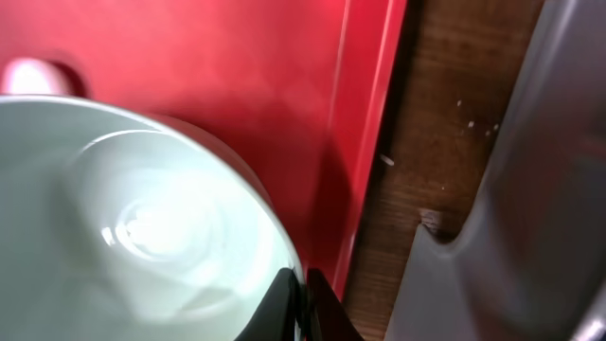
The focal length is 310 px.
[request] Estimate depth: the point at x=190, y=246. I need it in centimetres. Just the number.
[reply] 13.3
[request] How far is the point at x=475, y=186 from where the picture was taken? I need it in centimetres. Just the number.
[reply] 12.6
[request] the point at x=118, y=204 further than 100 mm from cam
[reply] yes
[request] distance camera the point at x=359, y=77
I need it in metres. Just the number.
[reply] 0.110
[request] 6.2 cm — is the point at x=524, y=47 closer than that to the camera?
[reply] no
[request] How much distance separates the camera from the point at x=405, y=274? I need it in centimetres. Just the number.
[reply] 14.1
